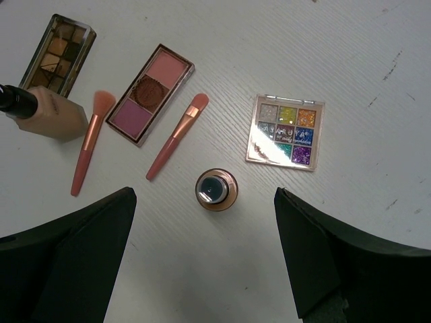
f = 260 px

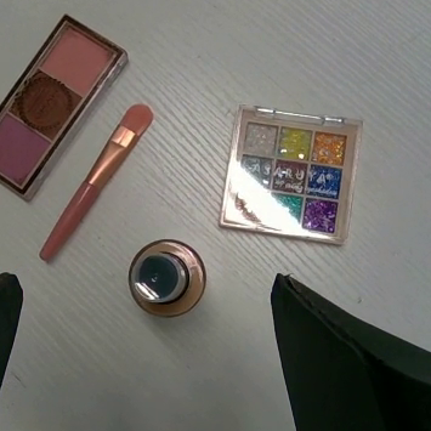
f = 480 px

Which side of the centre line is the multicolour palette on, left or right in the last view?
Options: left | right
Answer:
right
